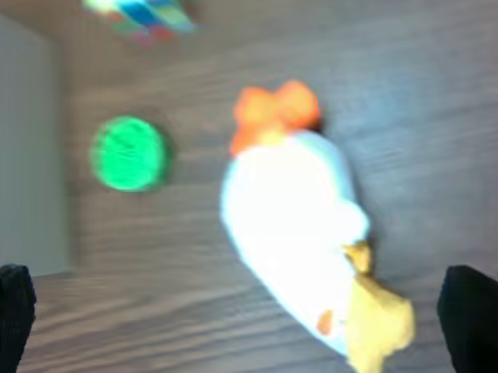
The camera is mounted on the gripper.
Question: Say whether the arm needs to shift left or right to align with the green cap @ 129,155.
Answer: Left

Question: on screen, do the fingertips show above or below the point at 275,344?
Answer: Above

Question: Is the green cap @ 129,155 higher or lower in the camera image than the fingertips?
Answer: Higher

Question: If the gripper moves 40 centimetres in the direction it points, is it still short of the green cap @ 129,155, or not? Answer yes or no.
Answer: No

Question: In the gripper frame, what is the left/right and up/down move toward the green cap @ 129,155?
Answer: Left 7.1 centimetres and down 6.7 centimetres

